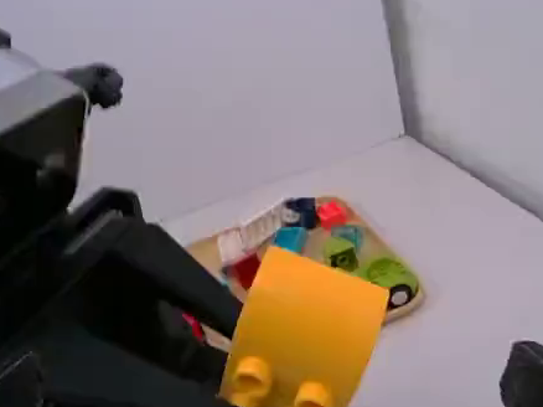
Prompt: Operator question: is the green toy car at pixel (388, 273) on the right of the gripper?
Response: Yep

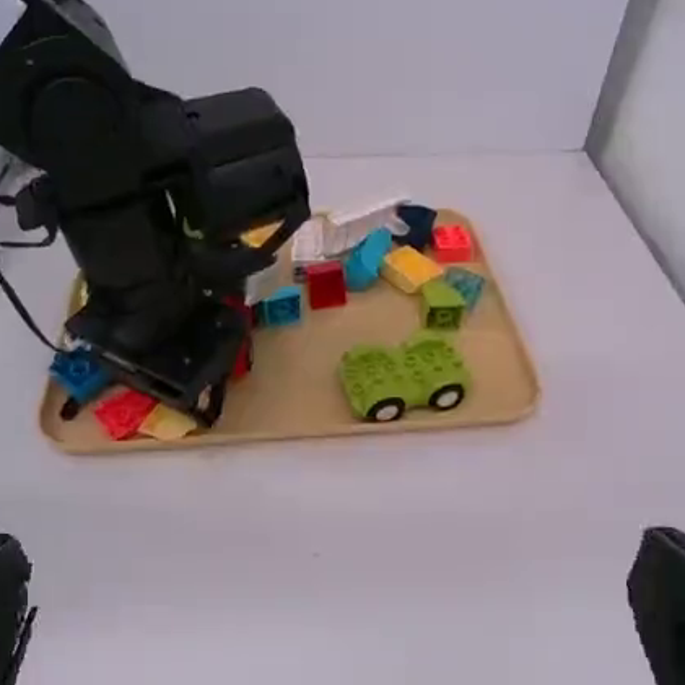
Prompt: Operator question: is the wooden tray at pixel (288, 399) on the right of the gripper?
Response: Nope

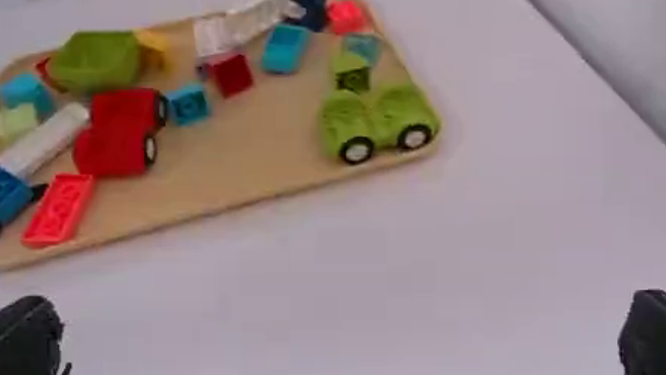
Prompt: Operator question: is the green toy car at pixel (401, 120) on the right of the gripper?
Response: Yep

